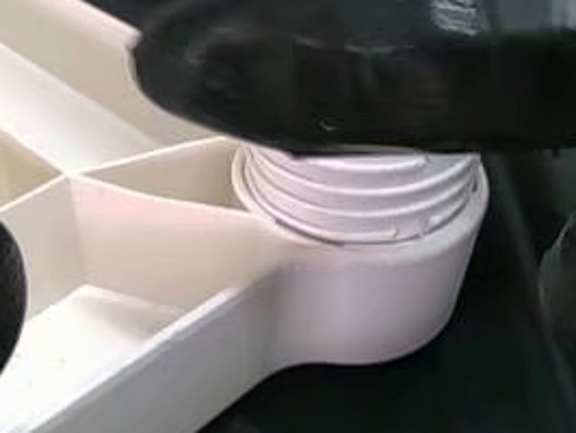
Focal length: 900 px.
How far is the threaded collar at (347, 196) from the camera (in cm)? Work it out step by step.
Actual size ~ 4.4 cm
Endpoints: (234, 192), (463, 201)
Size in pixels = sqrt((463 - 234)**2 + (201 - 192)**2) = 229 px
Distance = focal length * actual size / size in pixels = 900 * 4.4 / 229 = 17.3 cm
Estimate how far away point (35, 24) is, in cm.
25.5
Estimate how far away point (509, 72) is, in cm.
10.7
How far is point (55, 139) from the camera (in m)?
0.24
